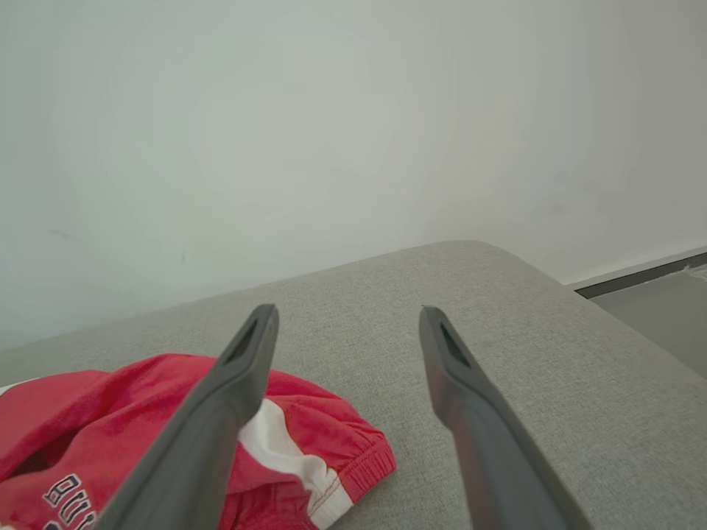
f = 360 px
sensor-to-garment at (103, 413) distance:
22.3 centimetres.
depth at point (638, 167):
71.9 centimetres.
point (233, 83) camera range:
51.2 centimetres.
